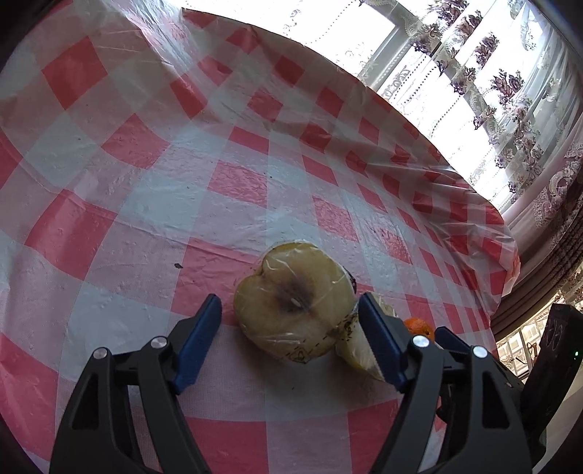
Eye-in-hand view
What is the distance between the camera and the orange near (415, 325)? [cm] Roughly 15.8 centimetres.
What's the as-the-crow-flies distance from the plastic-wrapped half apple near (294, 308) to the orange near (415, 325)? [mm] Roughly 121 millimetres.
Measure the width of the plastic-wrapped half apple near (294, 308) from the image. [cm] Roughly 5.5 centimetres.
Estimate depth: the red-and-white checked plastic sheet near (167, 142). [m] Roughly 0.190 metres.
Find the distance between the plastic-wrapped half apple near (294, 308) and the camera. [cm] Roughly 10.8 centimetres.
